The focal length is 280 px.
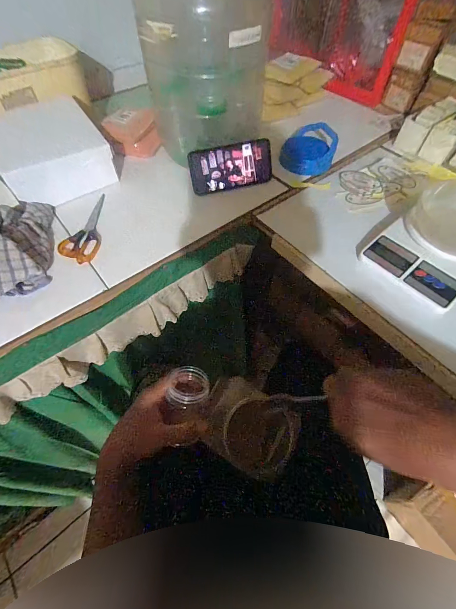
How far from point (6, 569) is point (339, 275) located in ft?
3.98

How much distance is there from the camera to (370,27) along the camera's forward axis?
0.68 m

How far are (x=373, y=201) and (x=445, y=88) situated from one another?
1.276ft

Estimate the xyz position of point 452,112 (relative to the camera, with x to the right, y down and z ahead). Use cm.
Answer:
(49.0, -41.9, 61.8)

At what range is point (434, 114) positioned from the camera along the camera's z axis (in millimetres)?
596

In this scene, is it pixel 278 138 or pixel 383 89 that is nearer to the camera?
pixel 278 138

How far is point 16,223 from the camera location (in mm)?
447

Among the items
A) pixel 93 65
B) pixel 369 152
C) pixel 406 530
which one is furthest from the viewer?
pixel 406 530

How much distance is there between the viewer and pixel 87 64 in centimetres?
71.3

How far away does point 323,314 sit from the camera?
529mm

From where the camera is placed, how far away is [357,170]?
60.8 cm

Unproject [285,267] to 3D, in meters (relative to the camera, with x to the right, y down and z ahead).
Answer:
(0.115, -0.074, 0.563)

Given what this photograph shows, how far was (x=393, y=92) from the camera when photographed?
0.72 metres

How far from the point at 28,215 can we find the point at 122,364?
13.37 inches

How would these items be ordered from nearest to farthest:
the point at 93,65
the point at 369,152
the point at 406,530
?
the point at 369,152 → the point at 93,65 → the point at 406,530

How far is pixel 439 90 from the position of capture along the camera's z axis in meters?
0.67

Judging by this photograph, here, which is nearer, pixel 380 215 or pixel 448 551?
pixel 380 215

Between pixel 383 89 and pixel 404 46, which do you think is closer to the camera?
pixel 404 46

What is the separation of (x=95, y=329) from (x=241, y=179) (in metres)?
0.39

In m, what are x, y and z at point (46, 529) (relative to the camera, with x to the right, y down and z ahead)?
(-0.575, 0.712, 0.896)

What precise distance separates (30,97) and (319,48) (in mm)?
721

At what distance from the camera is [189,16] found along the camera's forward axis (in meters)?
0.42

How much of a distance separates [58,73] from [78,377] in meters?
0.59
